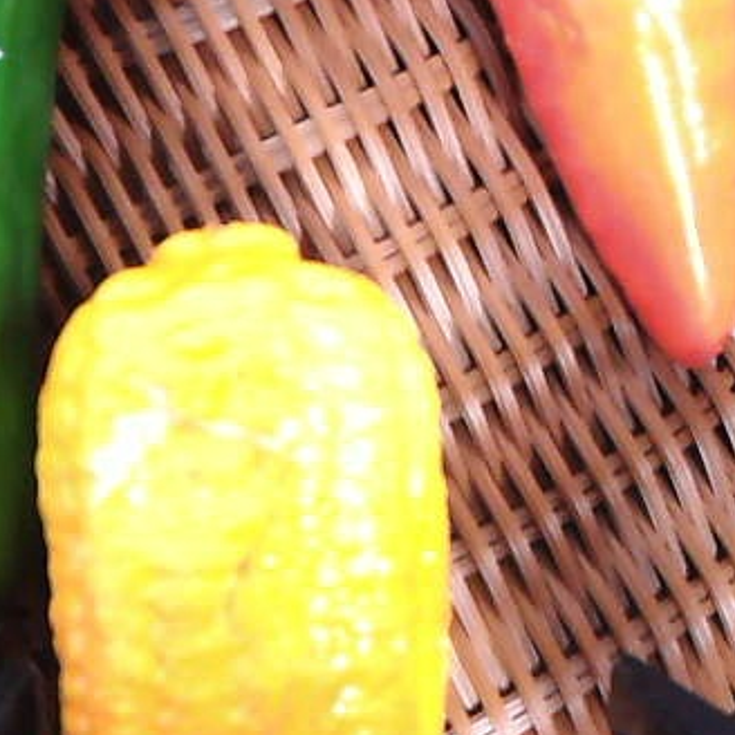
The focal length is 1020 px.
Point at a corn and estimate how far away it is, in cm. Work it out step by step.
Pixel: (243, 467)
Endpoints: (52, 602), (447, 602)
Apparent size = 447 − 52 = 395 px
Real size ≈ 4.4 cm
Depth = focal length × real size ÷ apparent size = 1020 × 4.4 ÷ 395 = 11.4 cm
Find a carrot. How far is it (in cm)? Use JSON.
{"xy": [615, 1], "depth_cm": 12.7}
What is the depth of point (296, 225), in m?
0.156
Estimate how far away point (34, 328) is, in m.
0.137
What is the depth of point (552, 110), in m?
0.138
